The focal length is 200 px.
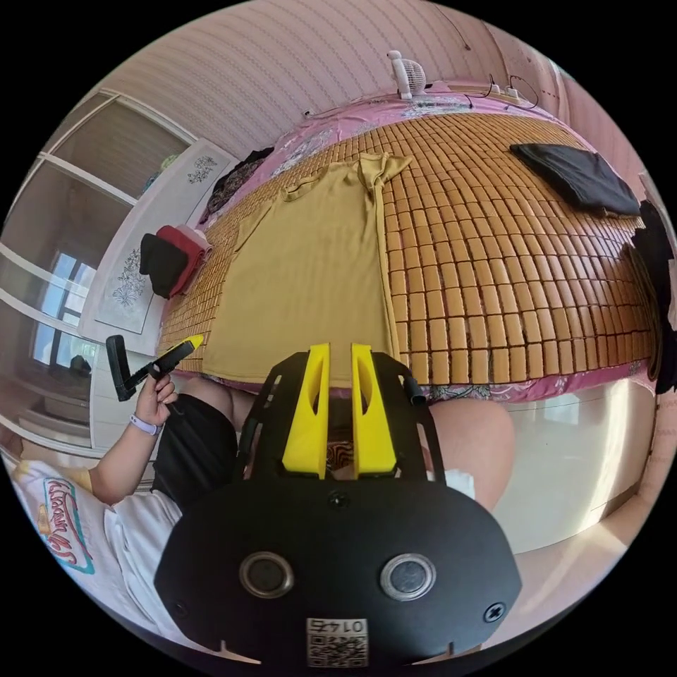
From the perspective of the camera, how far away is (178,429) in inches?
11.16

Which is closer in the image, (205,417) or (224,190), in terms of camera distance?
(205,417)

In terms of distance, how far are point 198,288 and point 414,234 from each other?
691 millimetres

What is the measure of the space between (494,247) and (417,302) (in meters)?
0.128

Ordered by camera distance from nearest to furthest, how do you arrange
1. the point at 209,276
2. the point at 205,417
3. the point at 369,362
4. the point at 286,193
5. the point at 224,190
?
the point at 369,362 < the point at 205,417 < the point at 286,193 < the point at 209,276 < the point at 224,190

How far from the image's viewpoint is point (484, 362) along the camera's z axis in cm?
17.0

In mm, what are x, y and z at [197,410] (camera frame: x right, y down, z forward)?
(-311, 141, 354)

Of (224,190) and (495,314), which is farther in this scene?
(224,190)

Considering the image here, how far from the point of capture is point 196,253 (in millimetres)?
561

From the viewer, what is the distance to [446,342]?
19.3cm

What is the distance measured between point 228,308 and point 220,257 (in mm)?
288

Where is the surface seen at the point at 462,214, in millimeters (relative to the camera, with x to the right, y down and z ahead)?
(174, -185, 210)

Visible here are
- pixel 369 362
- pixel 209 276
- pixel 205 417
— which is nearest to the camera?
pixel 369 362

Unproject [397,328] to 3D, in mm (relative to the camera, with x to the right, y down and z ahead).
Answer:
(67, -20, 222)

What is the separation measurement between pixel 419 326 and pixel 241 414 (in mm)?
504

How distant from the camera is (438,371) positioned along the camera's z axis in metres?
0.191

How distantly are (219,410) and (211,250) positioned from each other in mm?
579

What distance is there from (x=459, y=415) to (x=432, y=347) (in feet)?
0.252

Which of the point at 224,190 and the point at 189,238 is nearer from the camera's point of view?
the point at 189,238

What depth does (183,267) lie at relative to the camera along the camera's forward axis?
0.559 meters

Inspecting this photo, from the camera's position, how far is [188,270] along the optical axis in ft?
1.875

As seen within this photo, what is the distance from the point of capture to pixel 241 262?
1.467 feet

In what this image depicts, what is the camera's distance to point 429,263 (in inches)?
8.67
